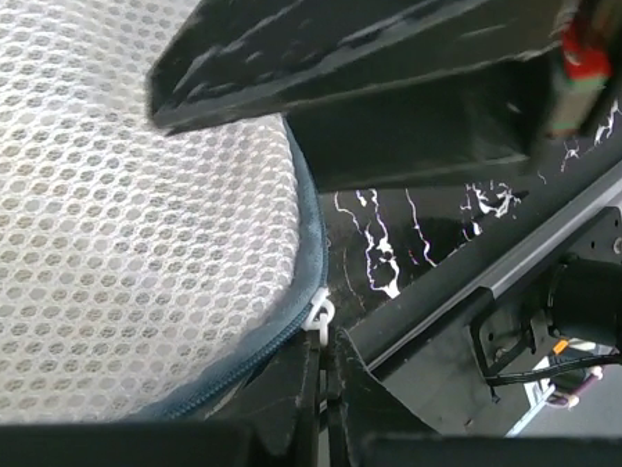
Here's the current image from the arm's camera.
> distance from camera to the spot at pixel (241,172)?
16.7 cm.
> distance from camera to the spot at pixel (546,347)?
41.3 cm.
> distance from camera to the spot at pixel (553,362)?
43.4 cm.
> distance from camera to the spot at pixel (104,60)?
18.8 cm.
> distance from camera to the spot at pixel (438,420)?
36.3 cm.
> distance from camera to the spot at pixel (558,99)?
11.5 cm.
